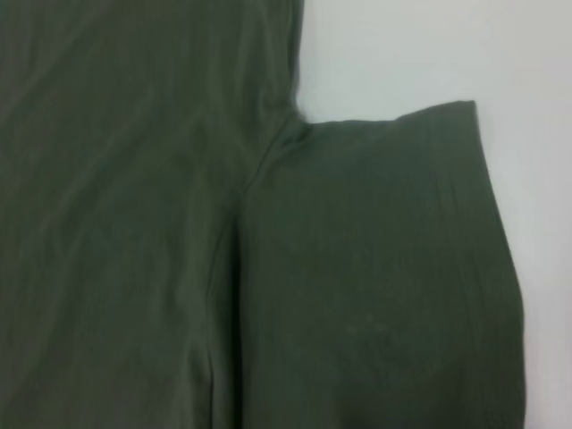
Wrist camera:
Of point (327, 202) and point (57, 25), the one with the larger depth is point (57, 25).
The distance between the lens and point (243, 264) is 270 millimetres.
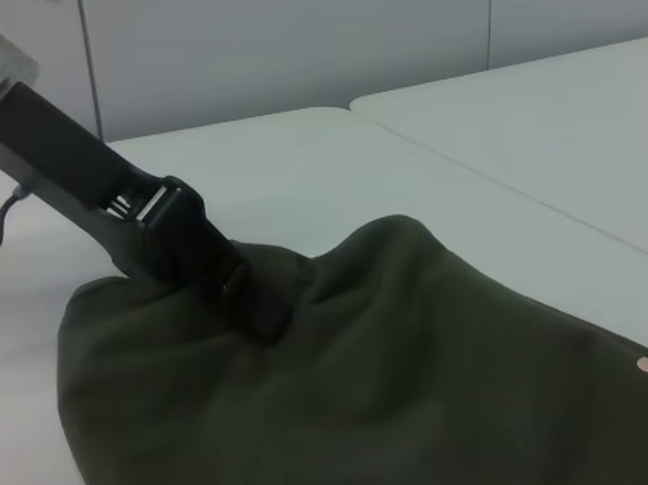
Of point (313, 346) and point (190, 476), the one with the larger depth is point (313, 346).
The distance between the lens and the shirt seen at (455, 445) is 370 millimetres.
